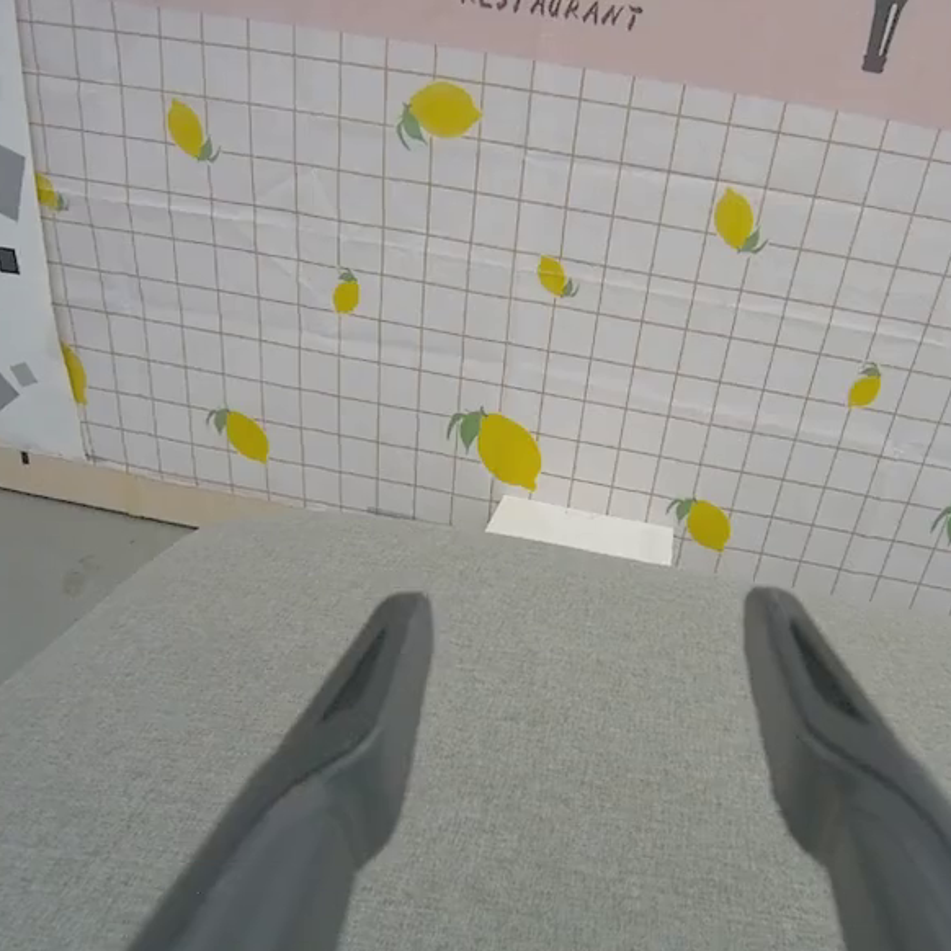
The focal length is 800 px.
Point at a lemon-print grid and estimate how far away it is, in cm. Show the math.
Pixel: (677, 378)
Edge pixels: (560, 501), (631, 80)
Apparent size = sqrt((631 - 560)^2 + (501 - 80)^2) = 427 px
Real size ≈ 44.9 cm
Depth = focal length * real size / apparent size = 800 * 44.9 / 427 = 84.1 cm
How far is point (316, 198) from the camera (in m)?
0.846
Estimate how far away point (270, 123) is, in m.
0.815
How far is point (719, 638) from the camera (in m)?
0.398
